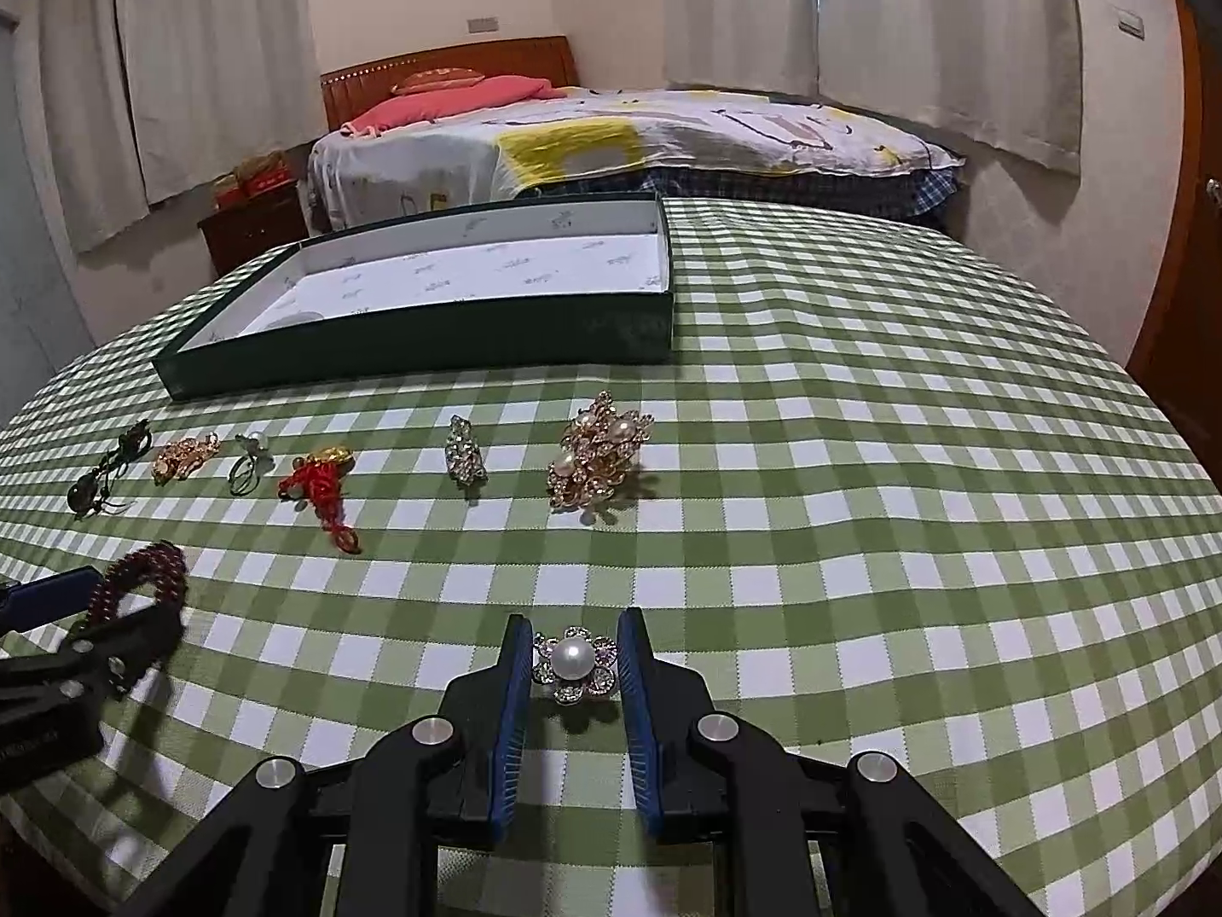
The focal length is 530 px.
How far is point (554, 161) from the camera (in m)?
0.585
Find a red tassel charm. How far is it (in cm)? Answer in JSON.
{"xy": [315, 478], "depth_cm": 18.1}
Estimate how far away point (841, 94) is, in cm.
116.3
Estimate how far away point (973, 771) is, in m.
0.091
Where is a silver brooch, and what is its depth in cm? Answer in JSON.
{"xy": [576, 662], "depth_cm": 11.8}
